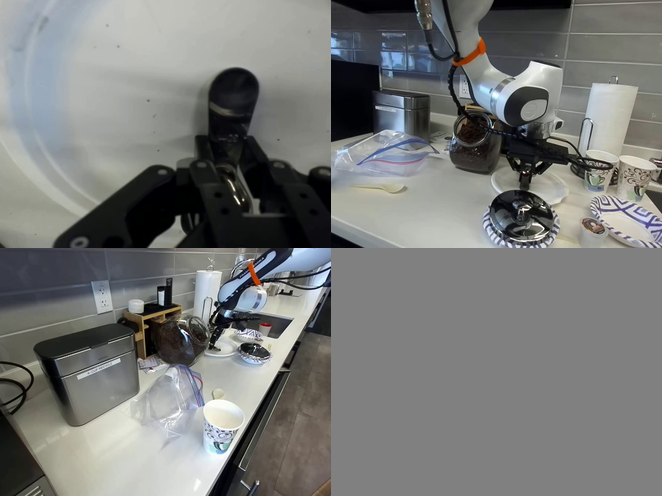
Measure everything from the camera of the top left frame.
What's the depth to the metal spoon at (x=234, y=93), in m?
Approx. 0.150 metres
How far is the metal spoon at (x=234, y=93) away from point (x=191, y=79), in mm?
Approx. 25 millimetres
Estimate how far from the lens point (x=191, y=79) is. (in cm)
Approx. 14.9 centimetres
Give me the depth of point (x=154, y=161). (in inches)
Approx. 7.2 inches
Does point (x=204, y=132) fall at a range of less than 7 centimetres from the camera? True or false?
False
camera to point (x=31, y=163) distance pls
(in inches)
Approx. 6.1 inches
